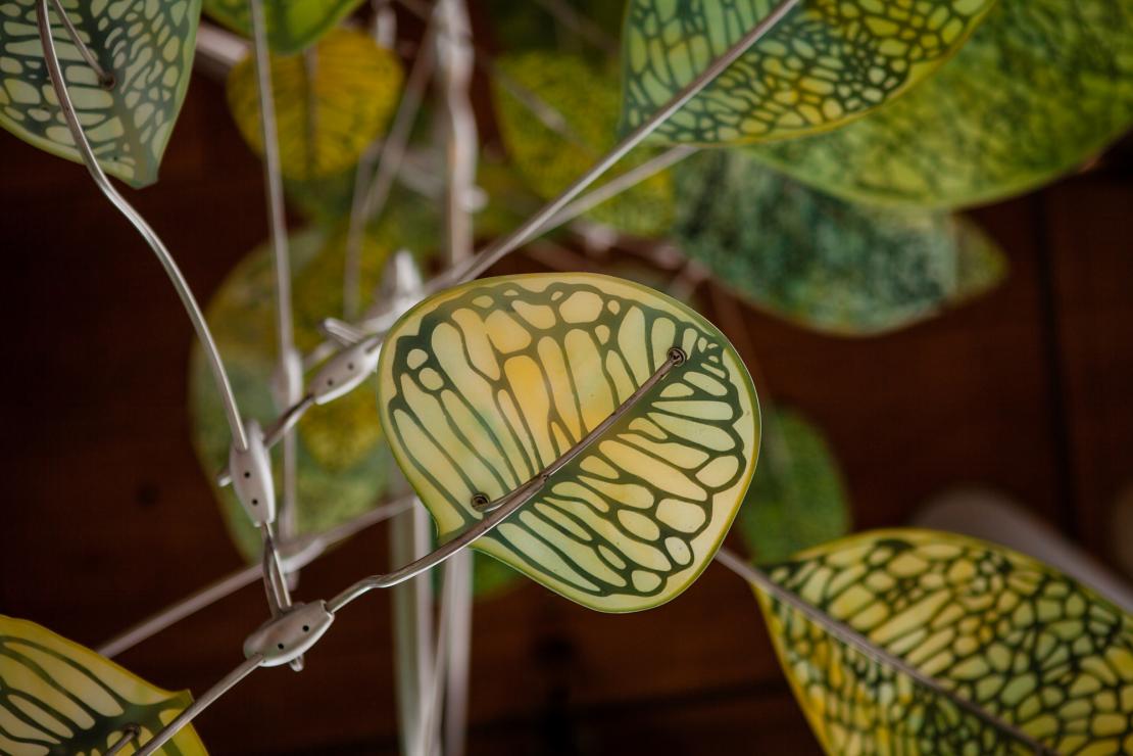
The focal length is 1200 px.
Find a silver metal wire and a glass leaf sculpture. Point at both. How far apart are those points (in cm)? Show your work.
Silver metal wire: at (506, 500), depth ≈ 40.4 cm
Glass leaf sculpture: at (547, 399), depth ≈ 41.6 cm
Offset in the image plane ≈ 3.6 cm
Depth offset = 41.6 - 40.4 = 1.2 cm
Straight-line distance = √(offset in the image plane² + depth offset²) = √(3.6² + 1.2²) = 3.8 cm
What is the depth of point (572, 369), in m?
0.412
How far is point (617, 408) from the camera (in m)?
0.409
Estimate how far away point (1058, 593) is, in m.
0.524
